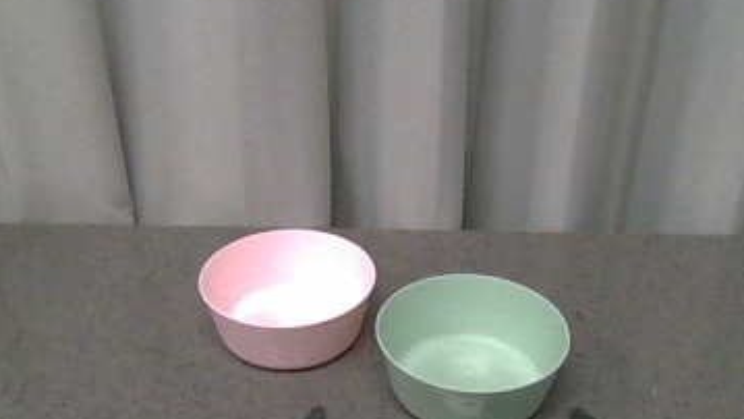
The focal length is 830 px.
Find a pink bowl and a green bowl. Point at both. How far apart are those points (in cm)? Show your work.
Pink bowl: at (284, 295), depth ≈ 60.9 cm
Green bowl: at (473, 347), depth ≈ 55.9 cm
Offset in the image plane ≈ 13.6 cm
Depth offset = 60.9 − 55.9 = 5.0 cm
Total distance = √(offset in the image plane² + depth offset²) = √(13.6² + 5.0²) = 14.5 cm
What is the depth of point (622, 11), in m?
0.636
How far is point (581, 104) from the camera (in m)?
0.658
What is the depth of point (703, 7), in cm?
63.9
